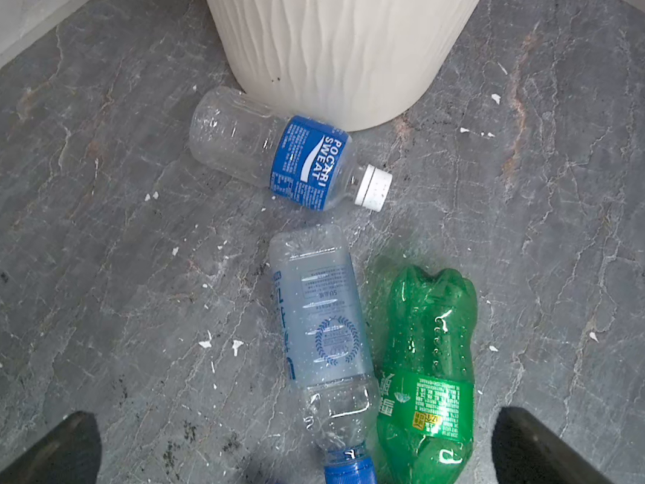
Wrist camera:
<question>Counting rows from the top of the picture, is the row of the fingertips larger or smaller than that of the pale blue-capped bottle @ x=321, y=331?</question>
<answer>larger</answer>
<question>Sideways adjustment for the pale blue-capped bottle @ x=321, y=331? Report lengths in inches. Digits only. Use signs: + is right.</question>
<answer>+0.7</answer>
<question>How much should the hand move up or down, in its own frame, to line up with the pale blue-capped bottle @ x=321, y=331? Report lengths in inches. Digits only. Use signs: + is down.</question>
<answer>+4.0</answer>
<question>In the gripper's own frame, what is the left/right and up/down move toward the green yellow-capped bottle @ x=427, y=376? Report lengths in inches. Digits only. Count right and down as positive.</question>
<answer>+3.3, +4.6</answer>
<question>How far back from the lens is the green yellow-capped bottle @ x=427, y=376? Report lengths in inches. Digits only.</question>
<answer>10.0</answer>
